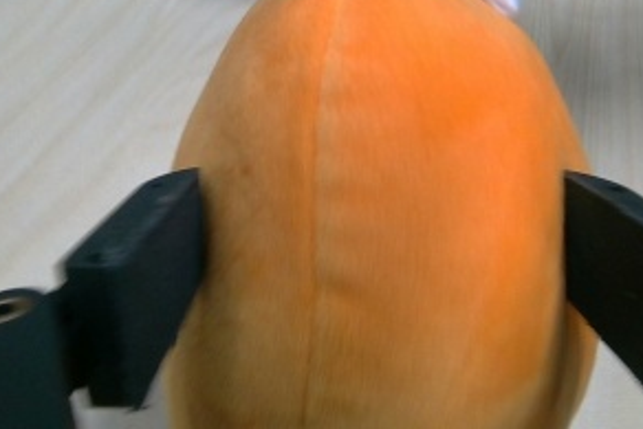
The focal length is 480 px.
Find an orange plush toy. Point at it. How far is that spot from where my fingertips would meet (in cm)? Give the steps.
Where the fingertips would meet: pixel (375, 196), depth ≈ 11.4 cm
Orange plush toy: pixel (382, 146), depth ≈ 7.8 cm
Forward = object depth − fingertip depth = 7.8 − 11.4 = -3.6 cm
Right of the fingertips ≈ -0.2 cm
Down from the fingertips ≈ -1.1 cm
Total distance = √(forward² + right² + down²) = √((-3.6)² + (-0.2)² + (-1.1)²) = 3.8 cm
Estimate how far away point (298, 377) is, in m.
0.072
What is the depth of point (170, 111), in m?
0.232
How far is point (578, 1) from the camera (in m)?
0.313
